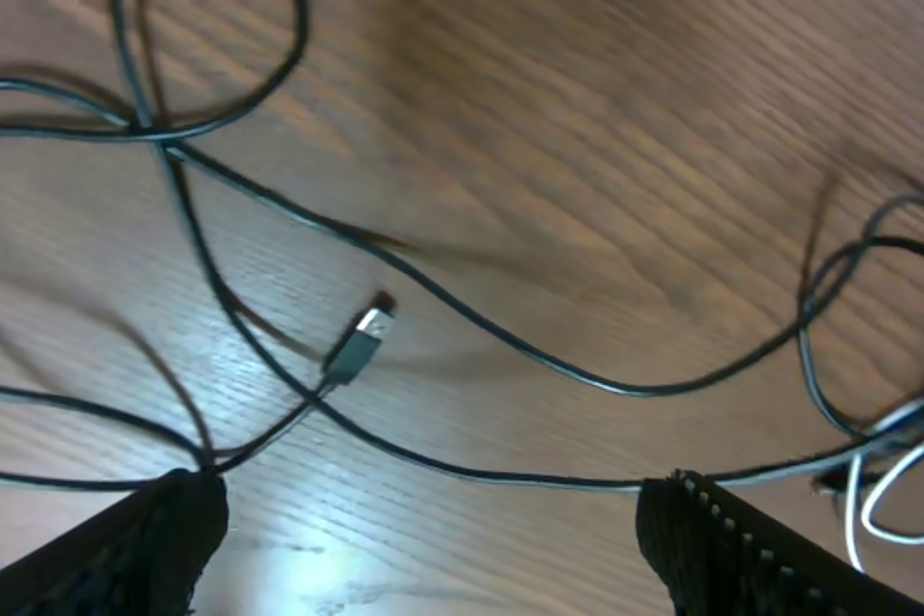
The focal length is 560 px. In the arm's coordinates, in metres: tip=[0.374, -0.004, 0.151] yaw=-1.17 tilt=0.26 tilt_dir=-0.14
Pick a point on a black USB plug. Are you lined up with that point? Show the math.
Black USB plug: pixel (353, 351)
Spot straight below the gripper: (384, 302)
Offset right in the image ≈ -0.014 m
Offset up in the image ≈ -0.020 m
Image right, in the arm's axes = (cos(yaw), sin(yaw)) = (cos(-1.17), sin(-1.17)) = (0.390, -0.921)
Image up, in the arm's axes = (-sin(yaw), cos(yaw)) = (0.921, 0.390)
Move = offset right * image right + offset up * image up = -0.014 * (0.390, -0.921) + (-0.020) * (0.921, 0.390) = (-0.024, 0.005) m
Goal = tip + move = (0.374, -0.004) + (-0.024, 0.005) = (0.350, 0.001) m
Distance to move = sqrt((-0.024)^2 + 0.005^2) = 0.025 m
Lined up (within 0.02 m)? 0.025 >= 0.02, so no
